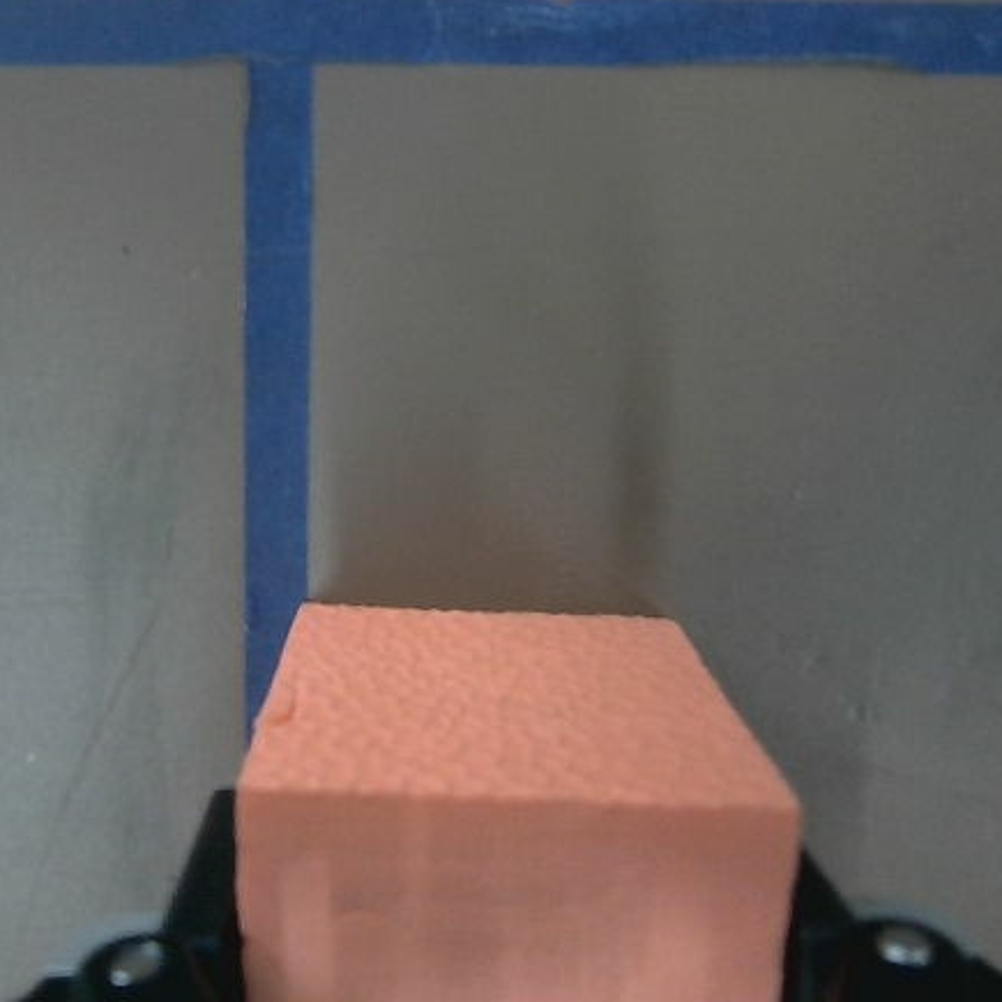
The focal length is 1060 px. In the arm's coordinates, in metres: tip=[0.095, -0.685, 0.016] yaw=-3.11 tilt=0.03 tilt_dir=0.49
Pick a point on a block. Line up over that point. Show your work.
Block: pixel (498, 807)
Where the gripper would land: (480, 797)
Offset right in the image ≈ 0.000 m
Offset up in the image ≈ 0.028 m
Image right, in the arm's axes = (cos(yaw), sin(yaw)) = (cos(-3.11), sin(-3.11)) = (-1.000, -0.032)
Image up, in the arm's axes = (-sin(yaw), cos(yaw)) = (0.032, -1.000)
Move = offset right * image right + offset up * image up = 0.000 * (-1.000, -0.032) + 0.028 * (0.032, -1.000) = (0.001, -0.028) m
Goal = tip + move = (0.095, -0.685) + (0.001, -0.028) = (0.096, -0.713) m
Distance to move = sqrt(0.001^2 + (-0.028)^2) = 0.028 m
Lined up before the move (within 0.02 m)? 0.028 >= 0.02, so no
